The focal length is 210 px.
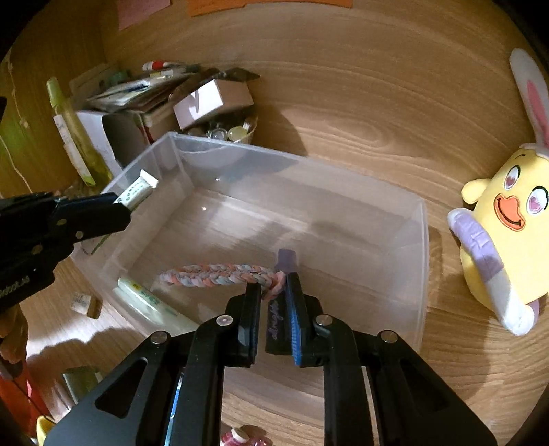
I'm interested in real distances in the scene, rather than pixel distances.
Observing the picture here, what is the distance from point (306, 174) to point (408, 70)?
0.542 feet

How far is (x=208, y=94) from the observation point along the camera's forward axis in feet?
0.618

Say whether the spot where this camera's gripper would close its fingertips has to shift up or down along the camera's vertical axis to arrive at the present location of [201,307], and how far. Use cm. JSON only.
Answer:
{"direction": "down", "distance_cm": 3.1}

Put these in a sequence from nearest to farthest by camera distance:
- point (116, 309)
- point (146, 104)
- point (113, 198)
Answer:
1. point (113, 198)
2. point (116, 309)
3. point (146, 104)

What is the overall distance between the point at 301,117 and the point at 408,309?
0.786 feet

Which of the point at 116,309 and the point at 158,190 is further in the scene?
the point at 158,190

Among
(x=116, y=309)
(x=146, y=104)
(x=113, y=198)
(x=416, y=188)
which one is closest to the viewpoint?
(x=113, y=198)

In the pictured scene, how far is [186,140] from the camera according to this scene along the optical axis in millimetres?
195

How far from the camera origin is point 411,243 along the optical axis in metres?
0.130

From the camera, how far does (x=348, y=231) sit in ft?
0.632

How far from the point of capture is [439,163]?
0.630ft

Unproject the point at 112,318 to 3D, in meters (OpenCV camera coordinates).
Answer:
(-0.160, 0.092, 0.155)

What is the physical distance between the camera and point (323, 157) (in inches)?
10.64

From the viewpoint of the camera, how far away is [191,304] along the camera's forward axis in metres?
0.167

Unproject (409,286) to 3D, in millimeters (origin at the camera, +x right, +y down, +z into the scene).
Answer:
(89, 38, 111)

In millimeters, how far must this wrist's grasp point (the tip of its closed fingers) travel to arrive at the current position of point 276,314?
20

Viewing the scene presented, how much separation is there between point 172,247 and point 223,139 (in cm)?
13.1

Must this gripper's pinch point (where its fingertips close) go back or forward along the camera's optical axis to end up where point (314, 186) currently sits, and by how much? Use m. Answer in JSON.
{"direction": "forward", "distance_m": 0.044}

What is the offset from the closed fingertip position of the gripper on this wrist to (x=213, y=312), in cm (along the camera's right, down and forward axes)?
(-4.8, 3.4, 3.4)

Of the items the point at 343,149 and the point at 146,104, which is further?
the point at 343,149

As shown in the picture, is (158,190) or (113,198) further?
(158,190)

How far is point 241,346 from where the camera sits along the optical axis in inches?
2.74

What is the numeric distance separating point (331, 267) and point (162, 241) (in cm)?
17.7

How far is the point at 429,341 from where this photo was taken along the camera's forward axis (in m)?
0.132

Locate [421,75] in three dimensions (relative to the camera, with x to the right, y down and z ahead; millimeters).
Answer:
(155, -156, 131)

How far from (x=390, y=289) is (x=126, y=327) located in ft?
0.804

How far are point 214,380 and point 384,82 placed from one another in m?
0.266
